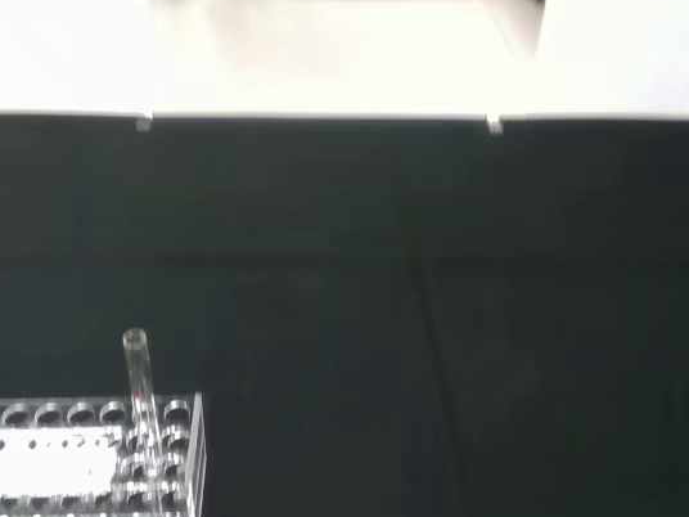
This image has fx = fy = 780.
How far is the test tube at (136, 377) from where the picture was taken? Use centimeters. 56.0
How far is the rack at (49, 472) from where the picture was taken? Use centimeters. 57.9
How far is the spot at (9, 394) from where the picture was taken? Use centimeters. 69.1
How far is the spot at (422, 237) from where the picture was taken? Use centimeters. 91.1
